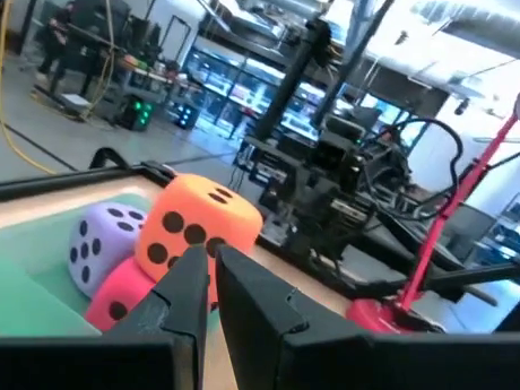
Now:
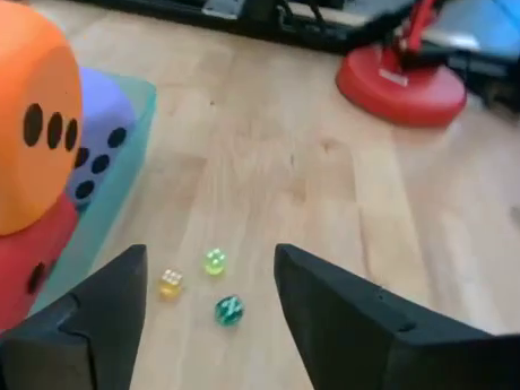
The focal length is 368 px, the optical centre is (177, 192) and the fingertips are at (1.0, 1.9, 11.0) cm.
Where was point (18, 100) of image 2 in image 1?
[252, 234]
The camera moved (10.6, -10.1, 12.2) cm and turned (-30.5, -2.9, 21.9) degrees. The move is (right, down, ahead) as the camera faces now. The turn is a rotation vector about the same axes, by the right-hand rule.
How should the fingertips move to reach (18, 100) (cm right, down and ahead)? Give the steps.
Same point in image 1: (252, 234)
Lens distortion: small
Without the rotation = (252, 234) rotated by (30.5, 2.9, -21.9) degrees = (252, -8)
Disparity in x = 252 - 18 = 234 px
Pixels from centre = 252 - 177 = 75 px
Depth = (focal length · move right - pixels from centre · move ahead) / disparity = (368 · 10.6 - 75 · 12.2) / 234 = (3900.8 - 915) / 234 = 2985.8 / 234 = 12.8 cm
Right of the camera = (x - centre x) · depth / focal length = (18 - 177) · 12.8 / 368 = -5.5 cm
Down from the camera = (y - centre y) · depth / focal length = (100 - 192) · 12.8 / 368 = -3.2 cm
Offset = (right, down, depth) - fingertips = (-5.5, -3.2, 12.8) - (1.0, 1.9, 11.0) = (-6.5, -5.1, 1.8) cm
Would the fingertips close on that exact spot? no
